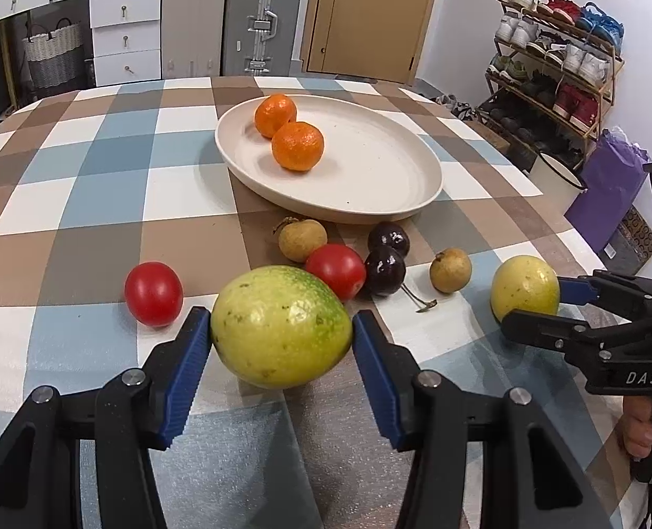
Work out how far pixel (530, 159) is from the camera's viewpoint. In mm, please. About 1270 mm.
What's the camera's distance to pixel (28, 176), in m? I'd estimate 0.18 m.
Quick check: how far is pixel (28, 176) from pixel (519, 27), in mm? My estimate is 1766 mm.
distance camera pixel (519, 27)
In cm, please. The camera is 100 cm from pixel (519, 27).
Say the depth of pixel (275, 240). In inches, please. Roughly 8 in.
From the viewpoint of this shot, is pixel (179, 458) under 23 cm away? Yep.
